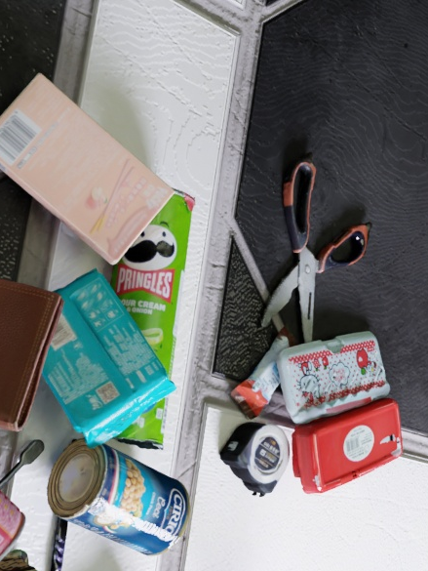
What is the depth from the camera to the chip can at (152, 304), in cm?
82.5
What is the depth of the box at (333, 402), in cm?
98.0
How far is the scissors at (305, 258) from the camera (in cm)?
99.4
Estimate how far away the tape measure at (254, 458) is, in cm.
92.7
